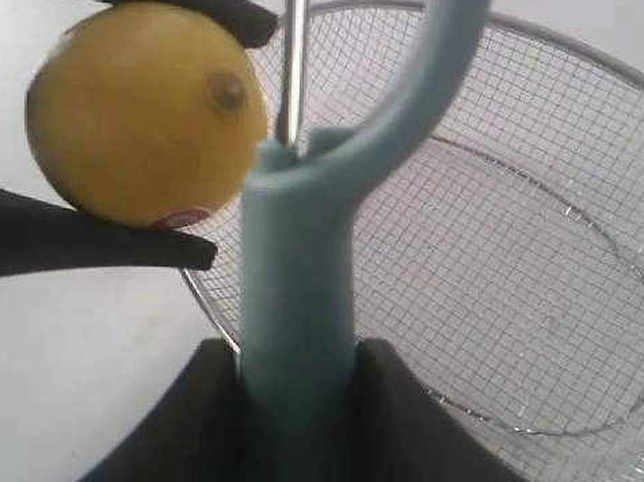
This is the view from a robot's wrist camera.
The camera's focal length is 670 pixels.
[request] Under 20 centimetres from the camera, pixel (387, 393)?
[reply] Yes.
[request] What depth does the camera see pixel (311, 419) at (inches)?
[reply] 4.0 inches.
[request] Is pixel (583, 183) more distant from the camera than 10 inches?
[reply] Yes.
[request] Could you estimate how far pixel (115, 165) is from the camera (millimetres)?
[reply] I'd say 141 millimetres.
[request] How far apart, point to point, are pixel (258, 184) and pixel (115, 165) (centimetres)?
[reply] Just about 5.1 centimetres.
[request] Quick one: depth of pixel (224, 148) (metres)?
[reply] Pixel (224, 148) sits about 0.148 metres away.
